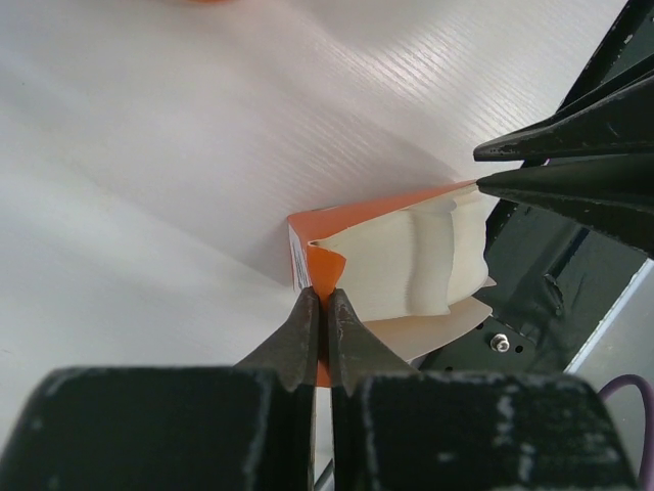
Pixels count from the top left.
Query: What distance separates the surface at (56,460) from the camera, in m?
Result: 0.030 meters, roughly.
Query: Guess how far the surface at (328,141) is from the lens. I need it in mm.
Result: Looks like 257 millimeters.
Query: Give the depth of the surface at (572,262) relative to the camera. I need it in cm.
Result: Around 29.8 centimeters.
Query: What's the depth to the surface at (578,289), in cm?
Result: The surface at (578,289) sits about 30.3 centimeters away.
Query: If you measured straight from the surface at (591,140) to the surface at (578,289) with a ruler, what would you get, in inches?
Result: Roughly 9.0 inches in a straight line.
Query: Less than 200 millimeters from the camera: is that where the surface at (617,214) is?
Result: yes
